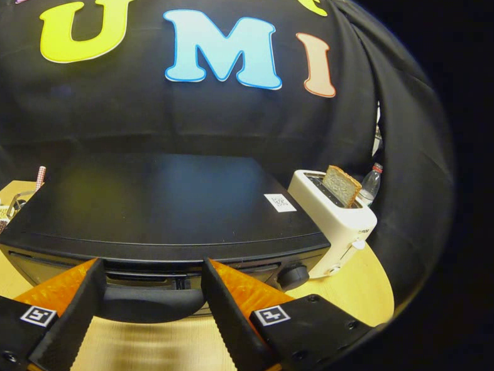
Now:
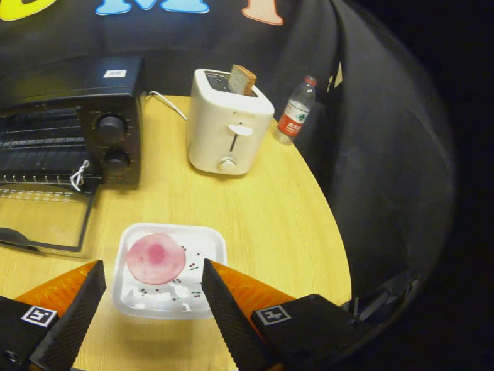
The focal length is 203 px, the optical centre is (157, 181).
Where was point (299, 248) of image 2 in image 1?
out of view
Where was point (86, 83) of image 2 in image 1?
[266, 223]
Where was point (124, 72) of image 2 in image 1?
[286, 200]
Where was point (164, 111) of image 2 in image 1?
hidden
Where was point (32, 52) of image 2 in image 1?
[76, 116]
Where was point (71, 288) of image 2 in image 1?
on the gripper
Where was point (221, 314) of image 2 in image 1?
on the gripper
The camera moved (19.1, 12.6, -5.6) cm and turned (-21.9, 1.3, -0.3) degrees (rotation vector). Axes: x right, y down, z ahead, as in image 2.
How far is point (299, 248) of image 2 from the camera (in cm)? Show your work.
In image 1: out of view, so can't triangulate
Depth ≈ 26.7 cm
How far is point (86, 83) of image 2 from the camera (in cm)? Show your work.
In image 1: (266, 223)
Lens distortion: too large to triangulate
Depth ≈ 22.7 cm
